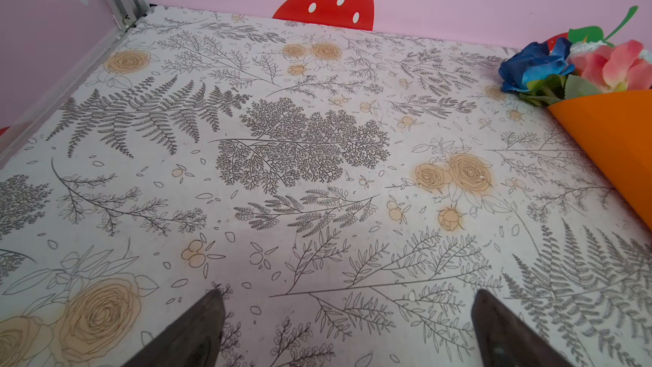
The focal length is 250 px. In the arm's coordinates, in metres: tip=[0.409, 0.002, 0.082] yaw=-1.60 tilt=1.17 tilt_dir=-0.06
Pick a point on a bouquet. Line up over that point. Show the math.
Bouquet: pixel (643, 163)
Where the gripper would land: (337, 336)
Error right in the picture ≈ 0.254 m
Error up in the picture ≈ 0.112 m
Picture right, in the arm's axes = (cos(yaw), sin(yaw)) = (cos(-1.60), sin(-1.60)) = (-0.029, -1.000)
Picture up, in the arm's axes = (-sin(yaw), cos(yaw)) = (1.000, -0.029)
Move = error right * picture right + error up * picture up = 0.254 * (-0.029, -1.000) + 0.112 * (1.000, -0.029) = (0.105, -0.257) m
New position = tip + move = (0.409, 0.002) + (0.105, -0.257) = (0.514, -0.255) m
Length of the move = sqrt(0.105^2 + (-0.257)^2) = 0.278 m
Lined up to begin with (within 0.02 m)? 0.278 >= 0.02, so no
